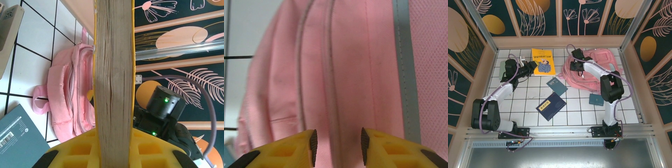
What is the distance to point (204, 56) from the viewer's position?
0.78 metres

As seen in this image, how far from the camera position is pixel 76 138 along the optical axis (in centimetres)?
7.5

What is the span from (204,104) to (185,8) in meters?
0.50

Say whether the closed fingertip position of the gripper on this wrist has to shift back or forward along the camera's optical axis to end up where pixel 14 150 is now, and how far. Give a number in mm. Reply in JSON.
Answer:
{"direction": "forward", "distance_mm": 141}

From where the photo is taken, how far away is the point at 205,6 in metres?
0.51

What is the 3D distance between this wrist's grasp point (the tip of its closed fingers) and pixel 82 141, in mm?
28

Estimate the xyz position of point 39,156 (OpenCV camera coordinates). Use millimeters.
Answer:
(-149, 148, 283)

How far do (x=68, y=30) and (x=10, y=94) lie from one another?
0.28m

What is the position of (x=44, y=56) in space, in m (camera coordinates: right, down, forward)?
(-0.164, -0.070, 0.336)

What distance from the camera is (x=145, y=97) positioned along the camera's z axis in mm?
839

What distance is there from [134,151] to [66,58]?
0.32 metres

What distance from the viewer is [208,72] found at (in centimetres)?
75.6

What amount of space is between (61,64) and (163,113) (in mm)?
258

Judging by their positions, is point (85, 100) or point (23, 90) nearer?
point (23, 90)

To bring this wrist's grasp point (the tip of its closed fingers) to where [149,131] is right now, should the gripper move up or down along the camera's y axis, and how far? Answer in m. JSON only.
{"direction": "down", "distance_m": 0.070}

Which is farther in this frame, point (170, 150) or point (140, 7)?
point (140, 7)

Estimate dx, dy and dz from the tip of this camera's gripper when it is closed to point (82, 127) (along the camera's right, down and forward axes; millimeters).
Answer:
(-77, 77, 267)

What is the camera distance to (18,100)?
263mm

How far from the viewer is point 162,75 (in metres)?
0.84

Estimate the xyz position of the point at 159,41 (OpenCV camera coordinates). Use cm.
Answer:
(26.7, -23.6, 75.6)

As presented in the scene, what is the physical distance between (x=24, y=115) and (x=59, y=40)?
232 mm

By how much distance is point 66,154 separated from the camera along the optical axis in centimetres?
6.1

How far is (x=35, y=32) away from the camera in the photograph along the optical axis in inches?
12.37

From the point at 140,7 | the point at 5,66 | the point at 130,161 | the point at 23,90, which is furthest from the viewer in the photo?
the point at 140,7

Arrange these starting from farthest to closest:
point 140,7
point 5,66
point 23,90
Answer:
point 140,7
point 23,90
point 5,66

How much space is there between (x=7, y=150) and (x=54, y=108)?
110mm

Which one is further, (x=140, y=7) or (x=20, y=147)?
(x=140, y=7)
